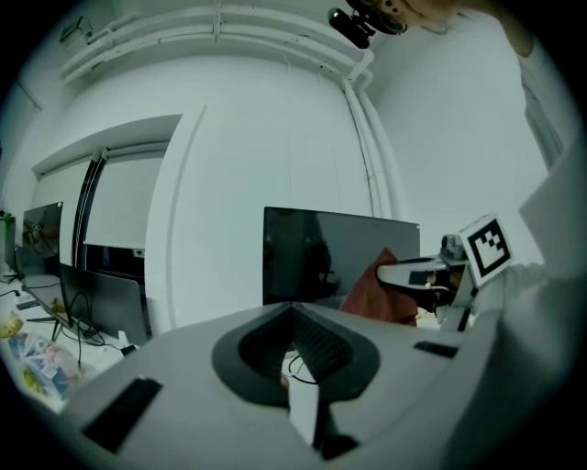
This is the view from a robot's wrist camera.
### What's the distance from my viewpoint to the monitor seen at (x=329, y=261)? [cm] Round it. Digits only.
34

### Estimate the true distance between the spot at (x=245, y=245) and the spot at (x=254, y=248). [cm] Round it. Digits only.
4

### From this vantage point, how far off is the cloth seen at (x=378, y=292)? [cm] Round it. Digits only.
19

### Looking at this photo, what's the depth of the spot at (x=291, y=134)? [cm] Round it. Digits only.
64

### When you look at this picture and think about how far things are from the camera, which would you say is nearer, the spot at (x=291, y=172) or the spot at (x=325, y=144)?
spot at (x=291, y=172)

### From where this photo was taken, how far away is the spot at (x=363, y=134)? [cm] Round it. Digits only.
75

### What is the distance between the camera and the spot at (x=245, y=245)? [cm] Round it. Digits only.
51

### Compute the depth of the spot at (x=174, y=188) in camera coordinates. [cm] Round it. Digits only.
42

